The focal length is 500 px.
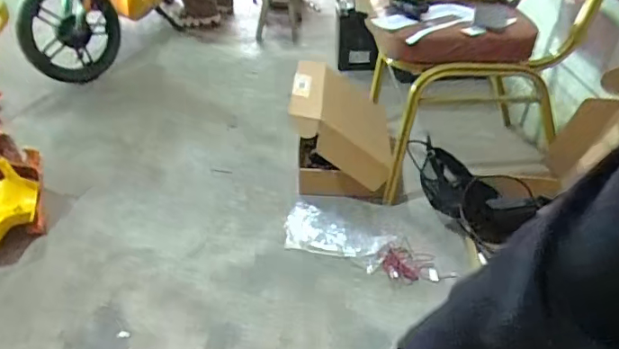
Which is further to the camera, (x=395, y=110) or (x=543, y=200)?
(x=395, y=110)

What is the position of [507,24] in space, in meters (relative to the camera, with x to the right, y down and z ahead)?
(0.459, -0.347, 1.159)

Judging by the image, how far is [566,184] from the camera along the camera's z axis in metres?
1.246

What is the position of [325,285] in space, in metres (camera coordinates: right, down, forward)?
(0.035, 0.250, 1.128)

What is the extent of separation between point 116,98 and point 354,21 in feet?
2.481

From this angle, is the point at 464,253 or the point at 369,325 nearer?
the point at 369,325

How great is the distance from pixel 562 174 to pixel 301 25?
1078 millimetres

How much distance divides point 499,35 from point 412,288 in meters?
0.601

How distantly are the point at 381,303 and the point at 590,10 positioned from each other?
2.607 ft

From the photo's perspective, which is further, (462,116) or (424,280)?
(462,116)

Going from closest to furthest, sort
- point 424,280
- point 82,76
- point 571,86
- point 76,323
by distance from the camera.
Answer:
1. point 76,323
2. point 424,280
3. point 571,86
4. point 82,76

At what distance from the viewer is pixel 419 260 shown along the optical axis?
1.177 m

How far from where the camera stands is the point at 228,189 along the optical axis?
4.538 ft

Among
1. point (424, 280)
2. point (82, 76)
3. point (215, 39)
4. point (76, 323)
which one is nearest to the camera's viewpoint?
point (76, 323)

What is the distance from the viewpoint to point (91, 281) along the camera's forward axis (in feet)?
3.515

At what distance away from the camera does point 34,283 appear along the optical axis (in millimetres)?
1074

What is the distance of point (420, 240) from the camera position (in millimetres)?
1238

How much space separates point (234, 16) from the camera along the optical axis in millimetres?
1964

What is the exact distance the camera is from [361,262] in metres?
1.147

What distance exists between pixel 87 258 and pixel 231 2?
49.07 inches

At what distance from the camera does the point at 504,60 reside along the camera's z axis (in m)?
1.121

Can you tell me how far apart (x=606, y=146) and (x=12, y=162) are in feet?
4.841

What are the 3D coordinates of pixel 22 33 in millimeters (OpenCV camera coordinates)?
(-890, -437, 1556)
